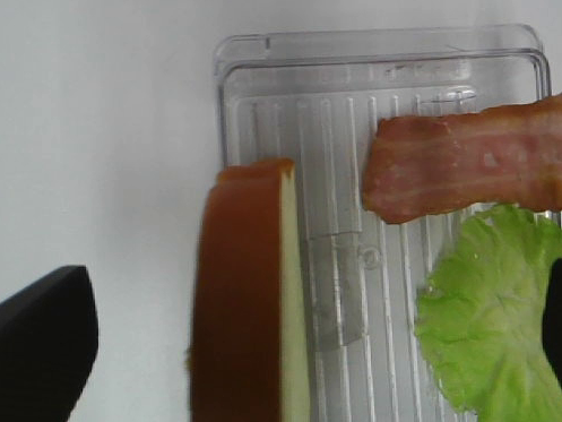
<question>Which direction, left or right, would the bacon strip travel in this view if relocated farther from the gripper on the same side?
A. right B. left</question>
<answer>A. right</answer>
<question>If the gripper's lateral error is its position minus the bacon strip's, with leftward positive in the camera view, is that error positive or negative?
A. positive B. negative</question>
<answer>A. positive</answer>
